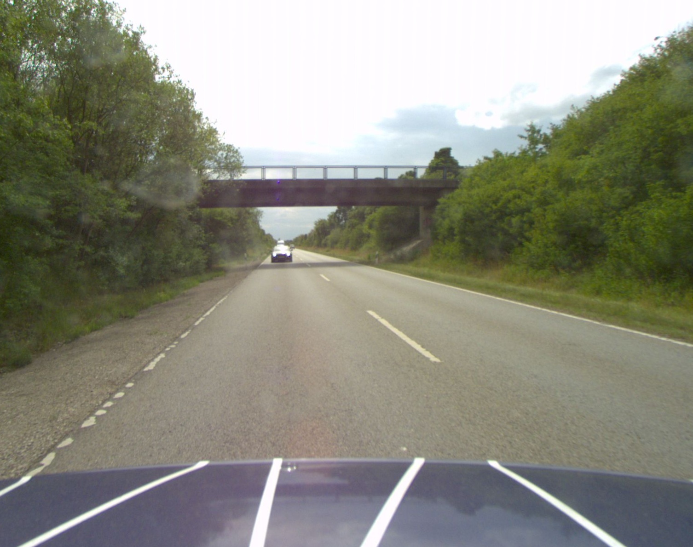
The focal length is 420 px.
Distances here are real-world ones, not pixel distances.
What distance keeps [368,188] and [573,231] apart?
62.0 feet

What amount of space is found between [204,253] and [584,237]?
61.5 feet

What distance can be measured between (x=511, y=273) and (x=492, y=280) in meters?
1.06

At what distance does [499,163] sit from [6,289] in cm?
2428

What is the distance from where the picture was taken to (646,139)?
53.3 ft

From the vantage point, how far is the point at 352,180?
108 feet

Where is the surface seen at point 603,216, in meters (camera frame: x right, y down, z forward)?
(8.95, -2.09, 16.68)

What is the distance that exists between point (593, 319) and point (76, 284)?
43.0 ft

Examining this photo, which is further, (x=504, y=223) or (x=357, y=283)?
(x=504, y=223)

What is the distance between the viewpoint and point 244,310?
10.4 metres

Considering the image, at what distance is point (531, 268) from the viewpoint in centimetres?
1804

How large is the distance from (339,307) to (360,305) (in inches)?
23.9

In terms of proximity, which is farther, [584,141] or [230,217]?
[230,217]

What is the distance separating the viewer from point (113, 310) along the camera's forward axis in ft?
36.5

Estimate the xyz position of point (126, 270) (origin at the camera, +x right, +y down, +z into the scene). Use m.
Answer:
(-8.01, -0.09, 14.05)

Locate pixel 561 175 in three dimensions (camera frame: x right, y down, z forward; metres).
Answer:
(9.43, -4.51, 20.64)

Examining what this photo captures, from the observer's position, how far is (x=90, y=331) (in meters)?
8.35

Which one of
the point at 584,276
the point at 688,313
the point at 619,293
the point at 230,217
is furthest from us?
the point at 230,217

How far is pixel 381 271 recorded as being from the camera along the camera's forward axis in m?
23.9

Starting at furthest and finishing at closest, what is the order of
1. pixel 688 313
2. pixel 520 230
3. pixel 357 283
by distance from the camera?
pixel 520 230 > pixel 357 283 > pixel 688 313

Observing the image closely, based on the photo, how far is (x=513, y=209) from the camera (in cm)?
2033

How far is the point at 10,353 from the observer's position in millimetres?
6759

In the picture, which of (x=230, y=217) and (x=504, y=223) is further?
(x=230, y=217)
